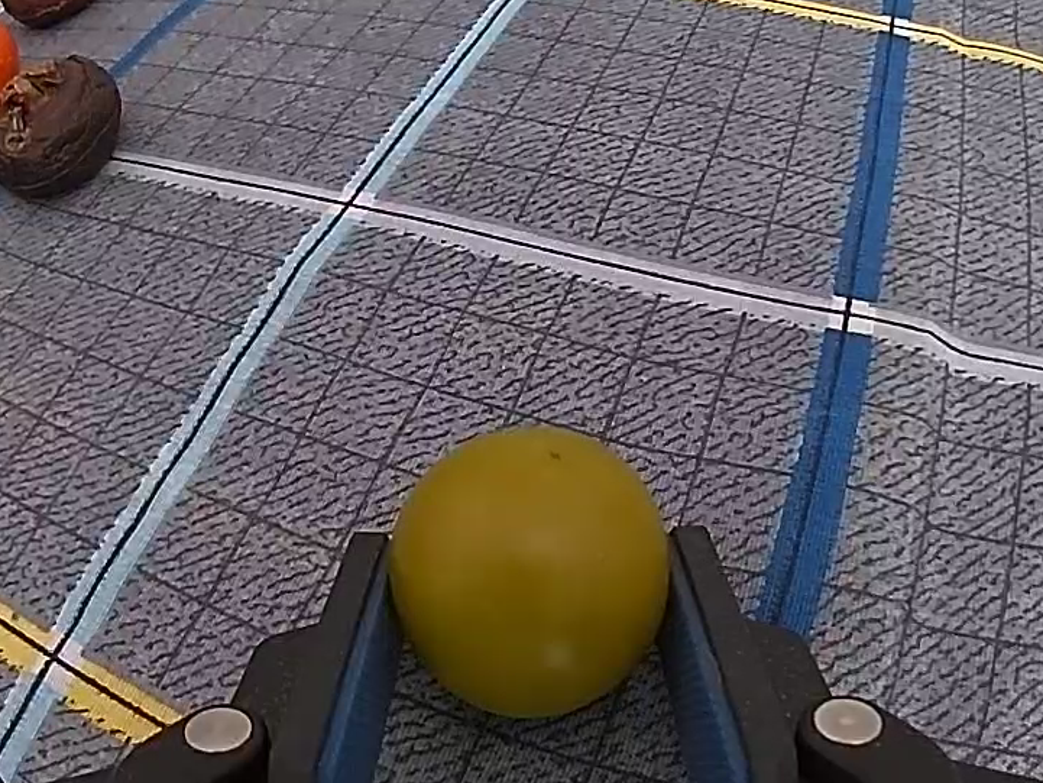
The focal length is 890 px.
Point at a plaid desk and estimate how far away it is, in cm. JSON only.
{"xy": [1037, 158], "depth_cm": 18.2}
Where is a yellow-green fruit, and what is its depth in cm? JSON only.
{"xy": [527, 572], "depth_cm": 9.4}
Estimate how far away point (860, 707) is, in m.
0.076
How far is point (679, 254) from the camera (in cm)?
17.2
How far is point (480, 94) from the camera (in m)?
0.211
